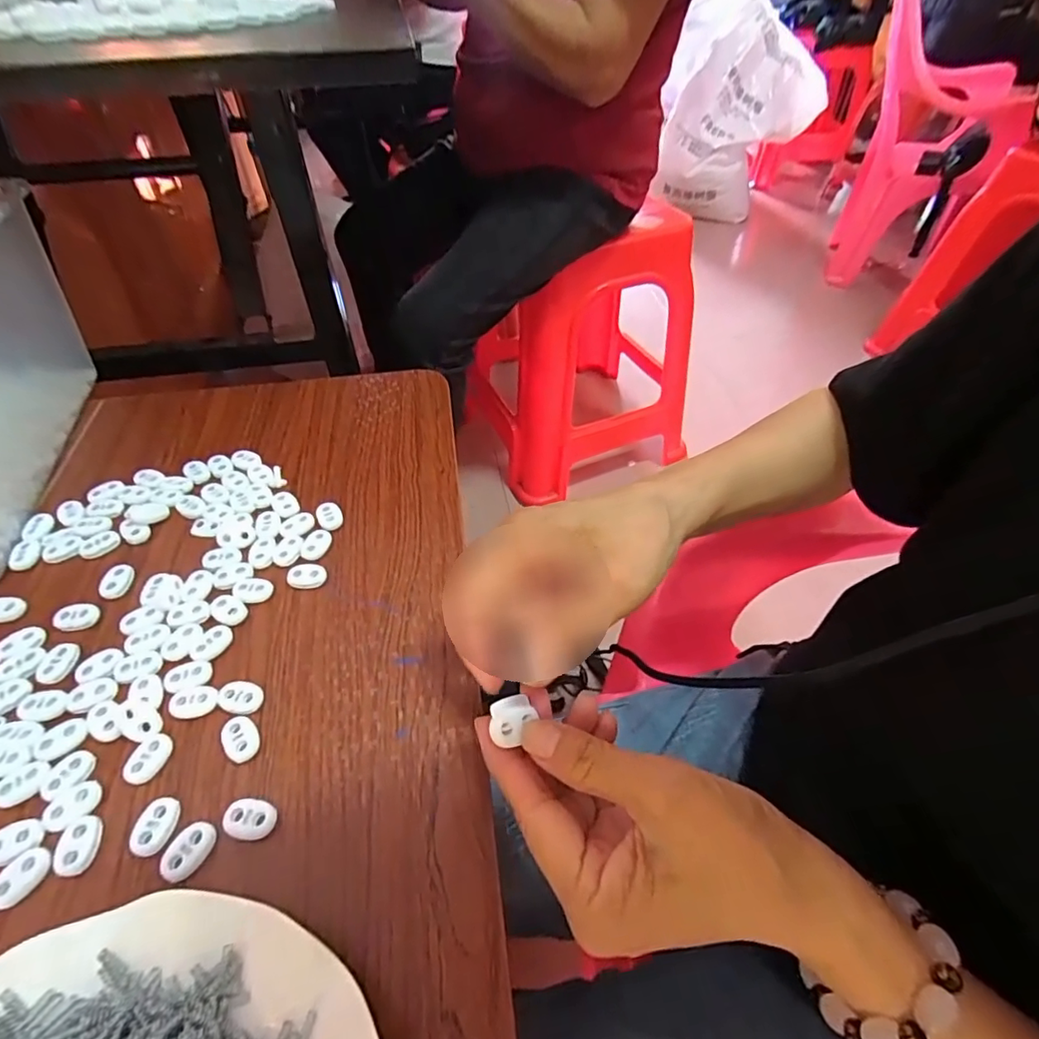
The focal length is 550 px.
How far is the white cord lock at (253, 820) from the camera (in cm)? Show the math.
Endpoints: (222, 820), (277, 820)
Real span ~ 2.4 cm
Apparent span = 277 - 222 = 55 px
Depth = focal length * real span / apparent span = 550 * 2.4 / 55 = 24.0 cm
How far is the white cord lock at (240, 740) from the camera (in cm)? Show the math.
Endpoints: (240, 716), (240, 764)
Real span ~ 2.4 cm
Apparent span = 764 - 716 = 48 px
Depth = focal length * real span / apparent span = 550 * 2.4 / 48 = 27.5 cm
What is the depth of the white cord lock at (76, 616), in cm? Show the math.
Endpoints: (52, 620), (100, 615)
Real span ~ 2.8 cm
Apparent span = sqrt((100 - 52)**2 + (620 - 615)**2) = 48 px
Depth = focal length * real span / apparent span = 550 * 2.8 / 48 = 32.1 cm
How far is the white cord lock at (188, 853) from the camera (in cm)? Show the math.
Endpoints: (212, 824), (164, 880)
Real span ~ 3.1 cm
Apparent span = sqrt((212 - 164)**2 + (880 - 824)**2) = 74 px
Depth = focal length * real span / apparent span = 550 * 3.1 / 74 = 23.0 cm
